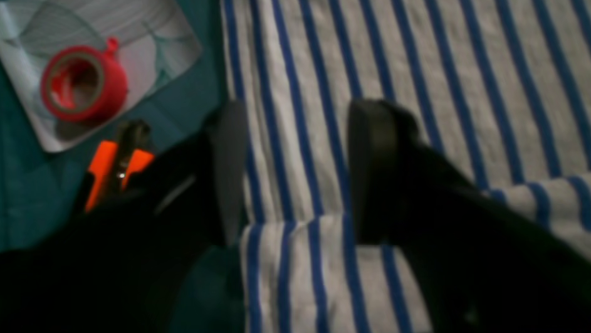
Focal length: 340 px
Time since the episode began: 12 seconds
Prompt: Check if the point at column 206, row 110 is closer to camera than the point at column 437, row 122.
Response: no

Prompt: What's the camera's distance to the point at column 89, row 25?
Response: 22.8 centimetres

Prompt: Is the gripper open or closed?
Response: It is open.

Prompt: What's nearer the camera in this picture, the point at column 573, row 229 or the point at column 66, row 57?
Response: the point at column 573, row 229

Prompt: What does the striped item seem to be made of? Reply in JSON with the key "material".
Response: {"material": "fabric"}

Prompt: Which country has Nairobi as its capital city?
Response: Kenya

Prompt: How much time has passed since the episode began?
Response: 12 seconds

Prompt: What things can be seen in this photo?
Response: There is a striped cloth, a red roll of tape in a clear container, an orange and black tool, and two dark gripper fingers on a dark green surface.

Prompt: Check: the point at column 1, row 180 nearer than 11 centimetres to camera?
Response: no

